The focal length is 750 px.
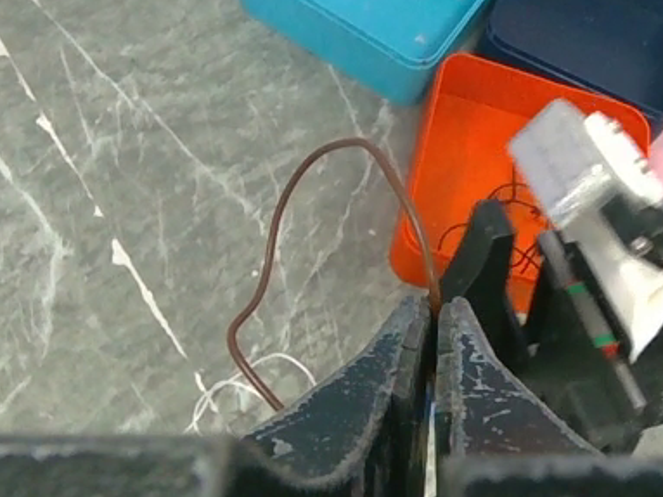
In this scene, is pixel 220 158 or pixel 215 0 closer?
pixel 220 158

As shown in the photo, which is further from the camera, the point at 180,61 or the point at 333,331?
the point at 180,61

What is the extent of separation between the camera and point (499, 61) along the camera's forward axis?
2.047 feet

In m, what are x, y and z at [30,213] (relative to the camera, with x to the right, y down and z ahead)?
(-0.203, -0.025, 0.558)

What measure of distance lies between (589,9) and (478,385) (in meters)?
0.707

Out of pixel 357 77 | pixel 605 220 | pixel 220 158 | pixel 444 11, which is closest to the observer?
pixel 605 220

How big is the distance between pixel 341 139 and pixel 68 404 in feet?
0.890

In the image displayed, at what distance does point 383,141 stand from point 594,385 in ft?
1.349

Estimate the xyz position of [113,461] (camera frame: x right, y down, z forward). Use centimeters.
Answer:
(-1.0, 1.0, 3.6)

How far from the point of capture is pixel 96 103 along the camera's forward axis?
600 millimetres

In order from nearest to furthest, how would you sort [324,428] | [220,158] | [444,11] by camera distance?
1. [324,428]
2. [220,158]
3. [444,11]

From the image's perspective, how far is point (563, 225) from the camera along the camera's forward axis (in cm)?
21.5

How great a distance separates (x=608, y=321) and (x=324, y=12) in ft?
1.406

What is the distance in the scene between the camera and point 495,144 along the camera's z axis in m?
0.626

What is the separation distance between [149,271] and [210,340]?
0.066m

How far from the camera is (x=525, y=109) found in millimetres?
630

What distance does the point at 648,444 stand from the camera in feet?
1.744

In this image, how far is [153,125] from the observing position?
0.598 m

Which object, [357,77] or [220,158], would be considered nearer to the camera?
[220,158]

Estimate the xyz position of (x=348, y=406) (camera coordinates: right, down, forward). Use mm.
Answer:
(2, 19, 90)

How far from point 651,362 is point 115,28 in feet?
1.700

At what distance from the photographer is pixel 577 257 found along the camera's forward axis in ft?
0.842

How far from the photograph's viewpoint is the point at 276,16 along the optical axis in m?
0.636
